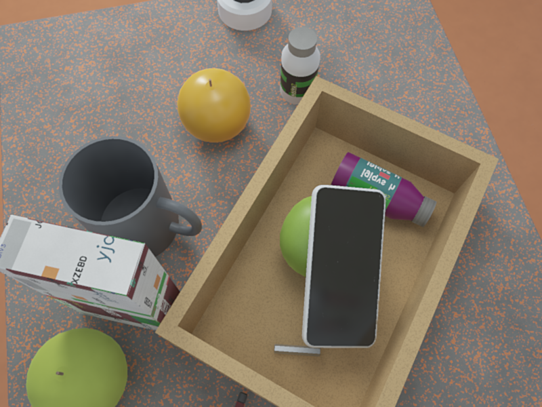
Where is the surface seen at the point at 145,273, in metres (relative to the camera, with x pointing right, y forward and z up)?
(-0.089, 0.346, -0.049)

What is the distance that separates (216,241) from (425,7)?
44.0cm

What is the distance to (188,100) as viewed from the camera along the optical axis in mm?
512

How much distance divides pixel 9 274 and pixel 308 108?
0.31 m

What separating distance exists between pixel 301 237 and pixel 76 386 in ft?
0.73

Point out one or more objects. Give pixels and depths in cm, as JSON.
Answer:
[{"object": "phone", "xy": [343, 267], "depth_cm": 43.3}, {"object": "bottle", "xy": [390, 184], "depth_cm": 49.9}, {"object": "mug", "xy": [119, 190], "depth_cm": 53.2}]

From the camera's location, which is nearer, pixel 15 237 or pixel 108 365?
pixel 15 237

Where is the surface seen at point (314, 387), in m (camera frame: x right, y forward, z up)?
(0.041, 0.465, -0.174)

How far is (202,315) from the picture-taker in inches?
19.18

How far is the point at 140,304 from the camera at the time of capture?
35.0 cm

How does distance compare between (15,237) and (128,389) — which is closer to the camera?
(15,237)

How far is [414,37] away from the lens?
631mm

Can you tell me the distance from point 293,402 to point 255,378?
0.118 ft

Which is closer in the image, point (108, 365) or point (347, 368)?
point (108, 365)

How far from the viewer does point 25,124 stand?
1.887ft

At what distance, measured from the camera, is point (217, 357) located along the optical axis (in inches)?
15.97

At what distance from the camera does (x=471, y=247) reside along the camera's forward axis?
52.3 cm

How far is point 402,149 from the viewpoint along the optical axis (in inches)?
20.64
